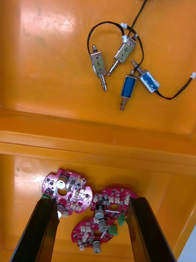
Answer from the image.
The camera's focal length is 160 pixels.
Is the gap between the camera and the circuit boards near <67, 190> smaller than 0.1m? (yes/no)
no
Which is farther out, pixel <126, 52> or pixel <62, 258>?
pixel <62, 258>
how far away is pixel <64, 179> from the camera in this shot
0.264m
